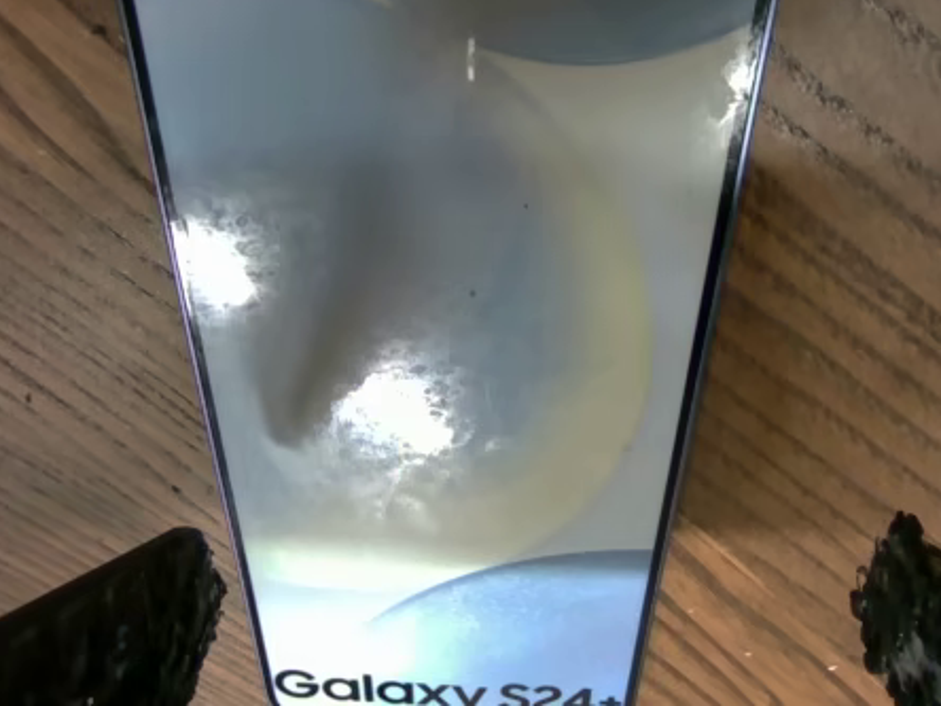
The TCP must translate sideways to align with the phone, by 12 millimetres to the left.
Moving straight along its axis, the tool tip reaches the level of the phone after 17 millimetres.
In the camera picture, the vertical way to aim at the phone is up.
